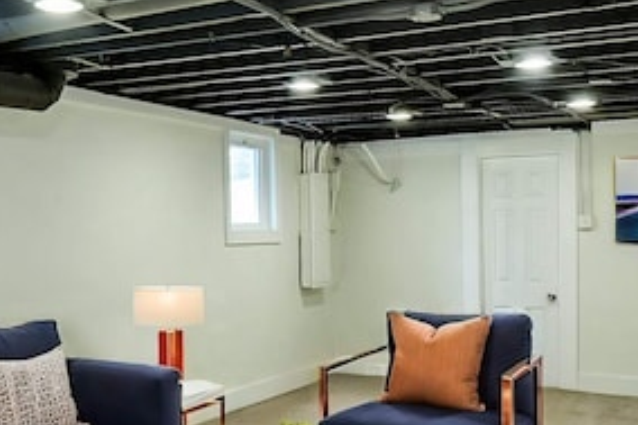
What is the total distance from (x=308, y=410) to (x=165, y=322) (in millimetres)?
2133

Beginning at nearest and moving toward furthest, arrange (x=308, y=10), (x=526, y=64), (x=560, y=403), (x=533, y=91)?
(x=308, y=10) < (x=526, y=64) < (x=533, y=91) < (x=560, y=403)

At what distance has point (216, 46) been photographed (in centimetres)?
393

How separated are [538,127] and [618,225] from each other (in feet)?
3.30

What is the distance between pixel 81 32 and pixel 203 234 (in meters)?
2.53

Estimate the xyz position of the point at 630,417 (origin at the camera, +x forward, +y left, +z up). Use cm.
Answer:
(621, -215, -144)

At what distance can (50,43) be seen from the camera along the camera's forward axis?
12.4 ft

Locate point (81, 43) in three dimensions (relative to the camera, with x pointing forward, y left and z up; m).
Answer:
(3.76, 1.08, 0.77)

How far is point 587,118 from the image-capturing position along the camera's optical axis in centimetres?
683

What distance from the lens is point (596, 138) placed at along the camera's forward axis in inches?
280

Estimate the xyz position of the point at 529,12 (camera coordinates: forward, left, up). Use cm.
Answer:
(344, -80, 77)

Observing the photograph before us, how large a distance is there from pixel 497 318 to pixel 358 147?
11.8 feet

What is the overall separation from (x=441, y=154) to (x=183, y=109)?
279 cm

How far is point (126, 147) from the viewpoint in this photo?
519 centimetres

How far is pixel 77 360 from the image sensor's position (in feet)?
12.8

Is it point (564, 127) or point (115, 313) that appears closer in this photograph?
point (115, 313)

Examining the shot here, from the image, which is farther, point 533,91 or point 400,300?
point 400,300

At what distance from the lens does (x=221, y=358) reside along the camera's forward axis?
19.9 ft

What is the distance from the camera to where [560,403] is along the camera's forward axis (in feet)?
21.8

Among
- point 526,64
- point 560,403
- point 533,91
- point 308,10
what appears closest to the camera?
point 308,10

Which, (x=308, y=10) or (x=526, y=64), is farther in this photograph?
(x=526, y=64)

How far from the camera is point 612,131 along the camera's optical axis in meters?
7.06

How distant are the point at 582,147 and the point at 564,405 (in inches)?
81.8
